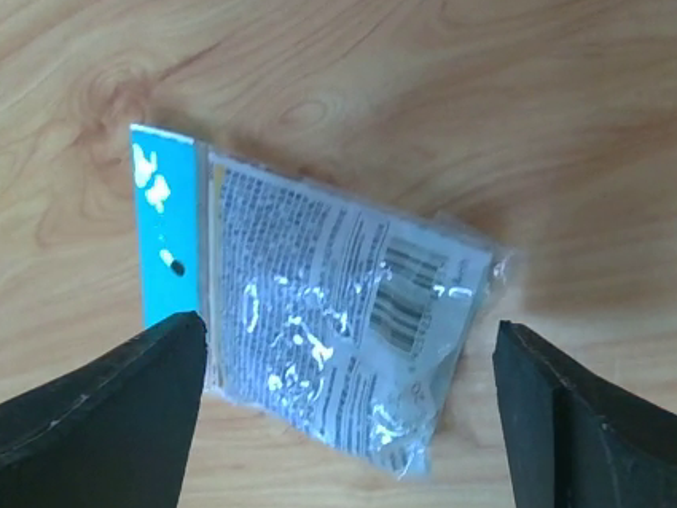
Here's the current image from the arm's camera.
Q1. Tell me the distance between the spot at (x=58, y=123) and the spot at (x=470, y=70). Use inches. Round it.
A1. Roughly 5 inches.

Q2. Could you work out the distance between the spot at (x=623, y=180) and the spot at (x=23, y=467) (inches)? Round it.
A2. It's about 5 inches.

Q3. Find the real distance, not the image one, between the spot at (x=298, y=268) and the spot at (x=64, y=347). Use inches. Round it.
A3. Somewhere around 4 inches.

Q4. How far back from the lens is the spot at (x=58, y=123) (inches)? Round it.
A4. 8 inches from the camera.

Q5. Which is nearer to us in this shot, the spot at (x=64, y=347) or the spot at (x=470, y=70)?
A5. The spot at (x=470, y=70) is the nearer one.

